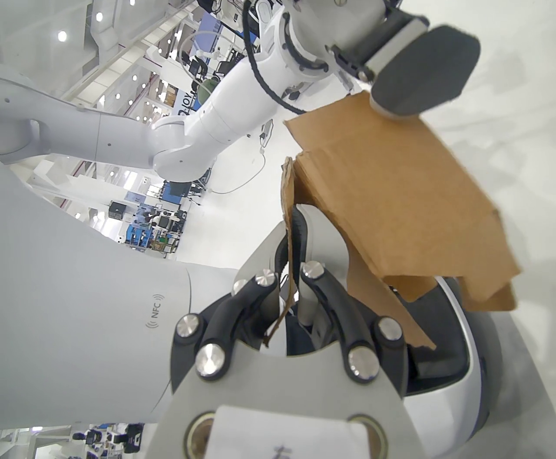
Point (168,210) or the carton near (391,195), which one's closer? The carton near (391,195) is nearer the lens.
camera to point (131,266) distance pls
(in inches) It's 10 in away.
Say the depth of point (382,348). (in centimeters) Somewhere near 6 cm.
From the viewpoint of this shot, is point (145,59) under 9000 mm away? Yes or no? Yes
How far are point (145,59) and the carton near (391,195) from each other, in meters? Just about 6.95 m.
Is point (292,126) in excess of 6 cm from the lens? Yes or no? Yes
